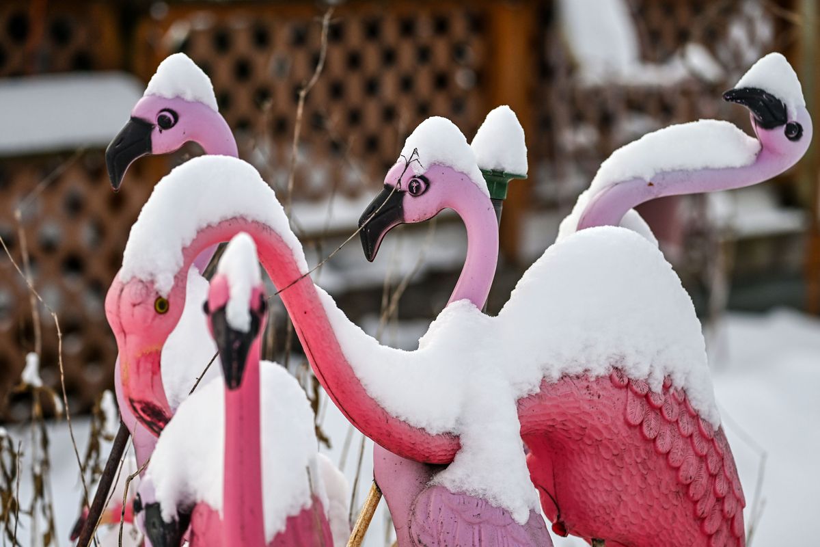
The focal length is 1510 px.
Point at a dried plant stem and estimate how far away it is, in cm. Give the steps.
Location: (301, 109)
Endpoints: (284, 212), (329, 7)
Span in pixels = sqrt((329 - 284)^2 + (212 - 7)^2) = 210 px
Real span ≈ 22.0 cm
Distance from the camera = focal length * real span / span in pixels = 1510 * 22.0 / 210 = 158.2 cm
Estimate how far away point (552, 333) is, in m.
1.423
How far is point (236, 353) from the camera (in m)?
1.163
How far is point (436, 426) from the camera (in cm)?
136.4
